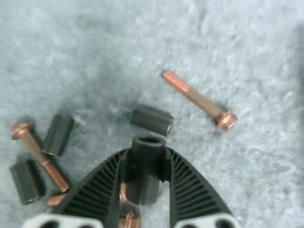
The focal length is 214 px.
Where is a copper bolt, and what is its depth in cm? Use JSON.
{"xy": [196, 99], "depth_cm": 18.2}
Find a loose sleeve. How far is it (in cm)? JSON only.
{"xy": [152, 120], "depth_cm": 17.5}
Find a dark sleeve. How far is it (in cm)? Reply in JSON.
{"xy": [146, 165], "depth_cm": 11.3}
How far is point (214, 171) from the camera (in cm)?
17.5
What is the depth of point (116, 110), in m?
0.194
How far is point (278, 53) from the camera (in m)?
0.191
